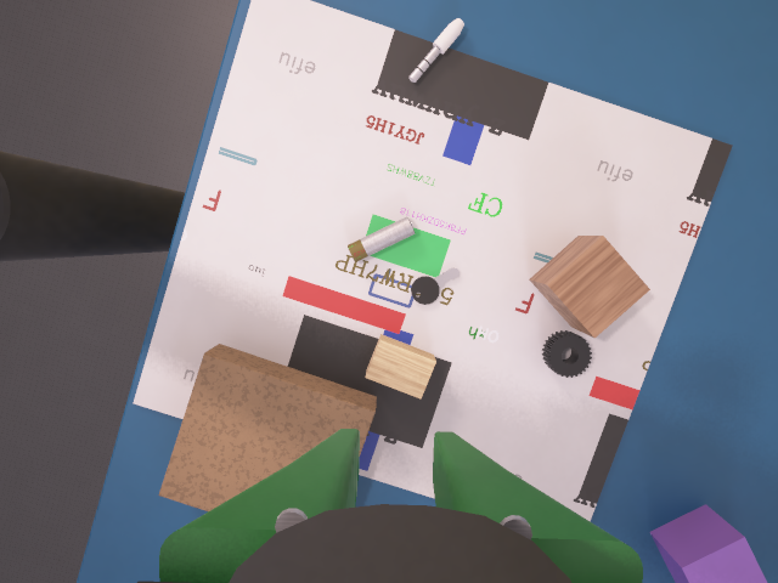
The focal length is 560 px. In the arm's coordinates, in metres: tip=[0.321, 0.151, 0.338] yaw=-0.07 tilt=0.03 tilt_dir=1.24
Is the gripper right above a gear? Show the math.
Gear: at (576, 355)
Spot straight below the gripper: (390, 317)
Offset right in the image ≈ 0.142 m
Offset up in the image ≈ -0.022 m
Image right, in the arm's axes = (cos(yaw), sin(yaw)) = (cos(-0.07), sin(-0.07)) = (0.998, -0.070)
Image up, in the arm's axes = (-sin(yaw), cos(yaw)) = (0.070, 0.998)
Move = offset right · image right + offset up · image up = 0.142 · (0.998, -0.070) + (-0.022) · (0.070, 0.998) = (0.140, -0.032) m
New position = tip + move = (0.321, 0.151) + (0.140, -0.032) = (0.461, 0.119) m
Distance to move = √(0.140² + (-0.032)²) = 0.144 m
Lined up (within 0.02 m)? 0.144 ≥ 0.02, so no
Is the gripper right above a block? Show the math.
Block: at (400, 366)
Spot straight below the gripper: (390, 317)
Offset right in the image ≈ 0.008 m
Offset up in the image ≈ -0.032 m
Image right, in the arm's axes = (cos(yaw), sin(yaw)) = (cos(-0.07), sin(-0.07)) = (0.998, -0.070)
Image up, in the arm's axes = (-sin(yaw), cos(yaw)) = (0.070, 0.998)
Move = offset right · image right + offset up · image up = 0.008 · (0.998, -0.070) + (-0.032) · (0.070, 0.998) = (0.006, -0.032) m
New position = tip + move = (0.321, 0.151) + (0.006, -0.032) = (0.327, 0.119) m
Distance to move = √(0.006² + (-0.032)²) = 0.033 m
Lined up (within 0.02 m)? 0.033 ≥ 0.02, so no
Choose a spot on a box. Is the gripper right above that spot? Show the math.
Box: at (253, 425)
Spot straight below the gripper: (390, 317)
Offset right in the image ≈ -0.097 m
Offset up in the image ≈ -0.076 m
Image right, in the arm's axes = (cos(yaw), sin(yaw)) = (cos(-0.07), sin(-0.07)) = (0.998, -0.070)
Image up, in the arm's axes = (-sin(yaw), cos(yaw)) = (0.070, 0.998)
Move = offset right · image right + offset up · image up = -0.097 · (0.998, -0.070) + (-0.076) · (0.070, 0.998) = (-0.102, -0.069) m
New position = tip + move = (0.321, 0.151) + (-0.102, -0.069) = (0.219, 0.082) m
Distance to move = √((-0.102)² + (-0.069)²) = 0.123 m
Lined up (within 0.02 m)? 0.123 ≥ 0.02, so no
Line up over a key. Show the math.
Key: at (430, 286)
Spot straight below the gripper: (390, 317)
Offset right in the image ≈ 0.029 m
Offset up in the image ≈ 0.026 m
Image right, in the arm's axes = (cos(yaw), sin(yaw)) = (cos(-0.07), sin(-0.07)) = (0.998, -0.070)
Image up, in the arm's axes = (-sin(yaw), cos(yaw)) = (0.070, 0.998)
Move = offset right · image right + offset up · image up = 0.029 · (0.998, -0.070) + 0.026 · (0.070, 0.998) = (0.031, 0.024) m
New position = tip + move = (0.321, 0.151) + (0.031, 0.024) = (0.352, 0.175) m
Distance to move = √(0.031² + 0.024²) = 0.039 m
Lined up before moving (within 0.02 m)? 0.039 ≥ 0.02, so no
